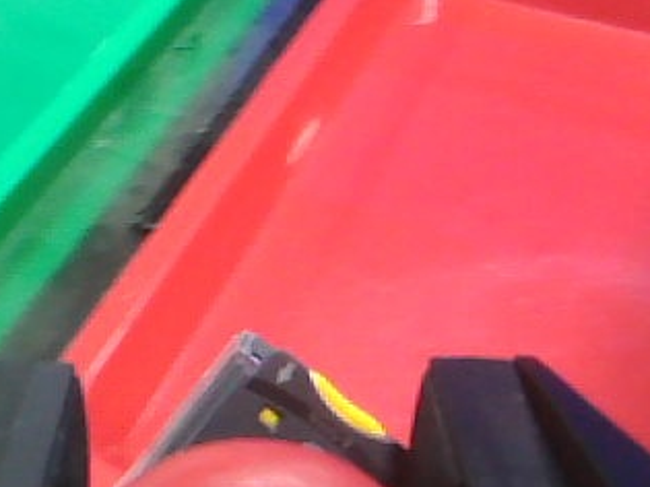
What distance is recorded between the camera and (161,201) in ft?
1.373

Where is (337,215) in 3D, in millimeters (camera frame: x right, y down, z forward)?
(5, -11, 410)

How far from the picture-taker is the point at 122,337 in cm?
34.5

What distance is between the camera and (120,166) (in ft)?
1.418

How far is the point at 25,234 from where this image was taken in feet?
1.342

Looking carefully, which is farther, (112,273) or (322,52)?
(322,52)

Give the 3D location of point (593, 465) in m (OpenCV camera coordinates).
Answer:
(0.023, 0.019, 0.094)

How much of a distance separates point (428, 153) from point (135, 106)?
13.4 centimetres

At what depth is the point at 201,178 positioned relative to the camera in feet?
1.260

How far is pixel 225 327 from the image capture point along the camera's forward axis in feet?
1.241

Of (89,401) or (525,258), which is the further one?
(525,258)

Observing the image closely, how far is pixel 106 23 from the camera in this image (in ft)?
1.602

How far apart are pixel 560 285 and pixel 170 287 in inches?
5.68

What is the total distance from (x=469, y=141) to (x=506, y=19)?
0.267ft

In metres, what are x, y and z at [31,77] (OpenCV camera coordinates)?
(-0.137, -0.078, 0.466)

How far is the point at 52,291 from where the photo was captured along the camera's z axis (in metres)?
0.392

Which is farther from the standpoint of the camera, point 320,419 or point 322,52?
point 322,52

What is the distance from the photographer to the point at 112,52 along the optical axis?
1.414 feet

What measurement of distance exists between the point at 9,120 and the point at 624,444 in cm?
39.7

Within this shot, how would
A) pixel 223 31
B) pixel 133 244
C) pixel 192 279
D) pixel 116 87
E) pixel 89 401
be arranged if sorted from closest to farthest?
pixel 89 401 < pixel 192 279 < pixel 133 244 < pixel 116 87 < pixel 223 31

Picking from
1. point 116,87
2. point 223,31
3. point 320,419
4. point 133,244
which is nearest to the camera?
point 320,419

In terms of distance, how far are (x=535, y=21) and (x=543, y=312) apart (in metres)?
0.163
